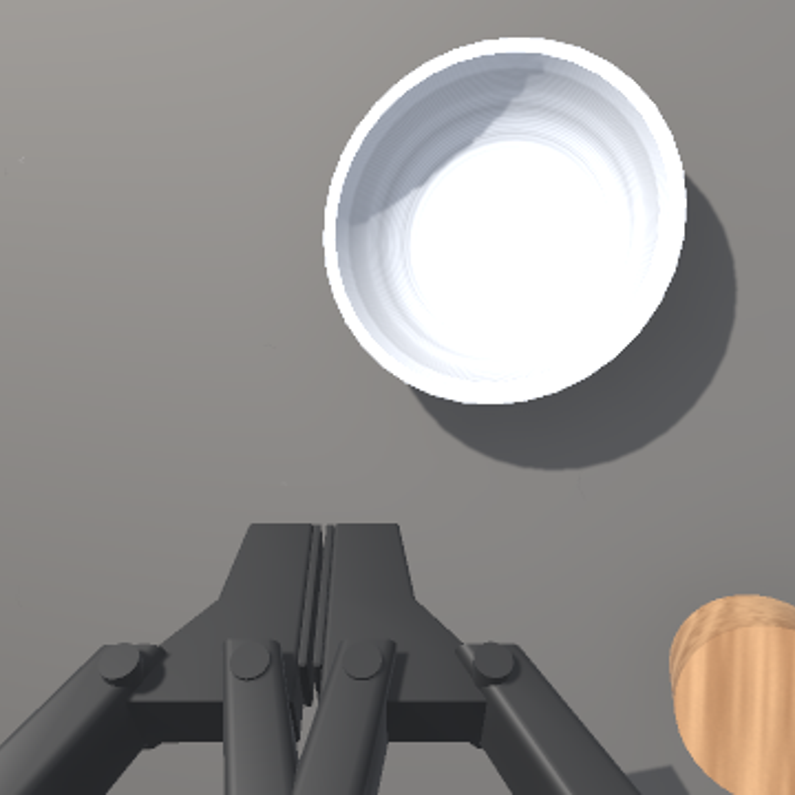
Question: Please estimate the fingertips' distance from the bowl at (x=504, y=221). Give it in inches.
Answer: Approx. 3.9in

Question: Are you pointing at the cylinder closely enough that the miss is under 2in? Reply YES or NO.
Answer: NO

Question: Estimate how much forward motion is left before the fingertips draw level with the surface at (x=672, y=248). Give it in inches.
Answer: Approx. 2.3in

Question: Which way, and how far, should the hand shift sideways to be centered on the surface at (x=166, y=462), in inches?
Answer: 2.3in left

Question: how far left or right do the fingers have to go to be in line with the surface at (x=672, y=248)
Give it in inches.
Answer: 2.6in right

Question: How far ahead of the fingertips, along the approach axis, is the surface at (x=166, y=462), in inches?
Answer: Approx. 3.2in

